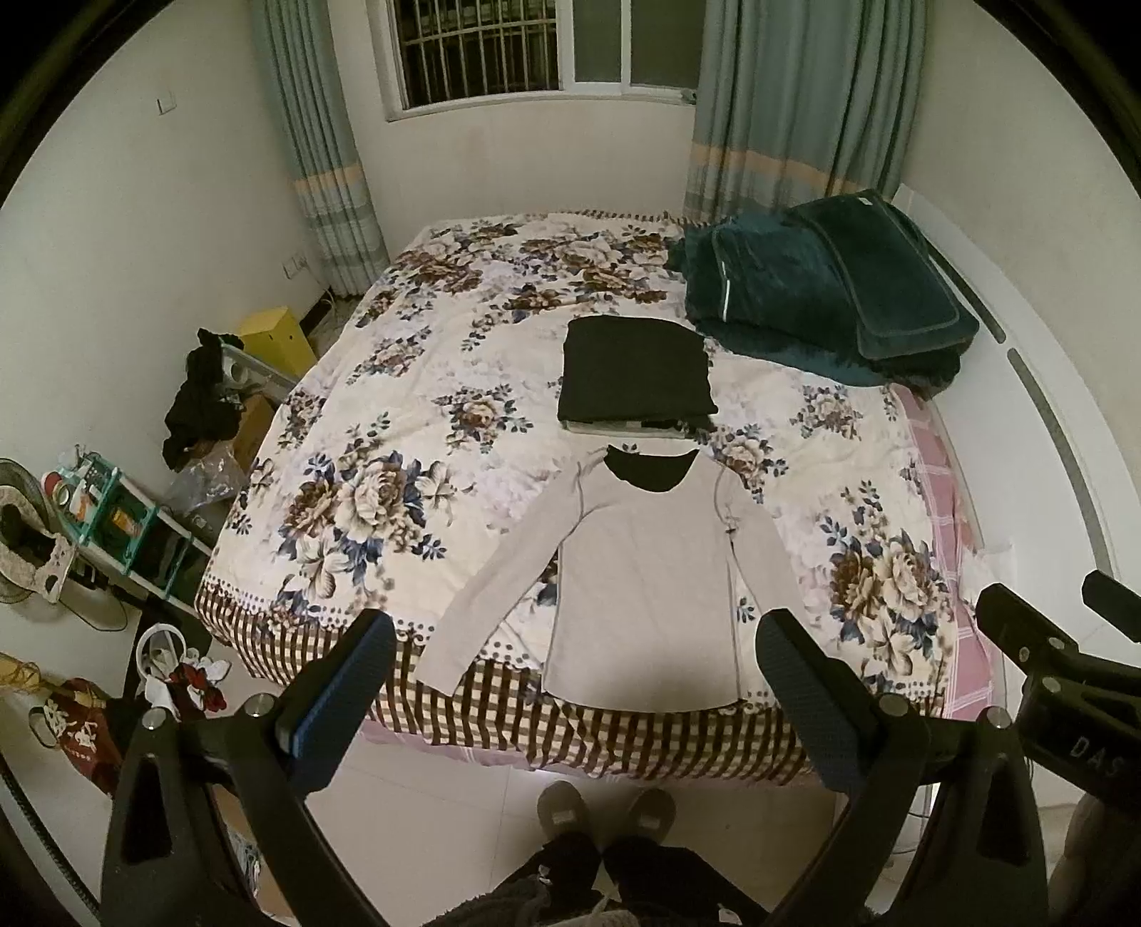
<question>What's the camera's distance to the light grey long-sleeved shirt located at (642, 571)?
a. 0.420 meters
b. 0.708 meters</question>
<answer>b. 0.708 meters</answer>
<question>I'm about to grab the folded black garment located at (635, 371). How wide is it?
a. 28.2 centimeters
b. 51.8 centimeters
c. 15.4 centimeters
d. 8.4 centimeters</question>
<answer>a. 28.2 centimeters</answer>
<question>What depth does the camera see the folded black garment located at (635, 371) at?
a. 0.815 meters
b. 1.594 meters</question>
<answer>a. 0.815 meters</answer>
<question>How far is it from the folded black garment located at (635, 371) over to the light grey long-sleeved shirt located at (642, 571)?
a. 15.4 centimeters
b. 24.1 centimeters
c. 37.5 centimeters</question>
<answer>c. 37.5 centimeters</answer>
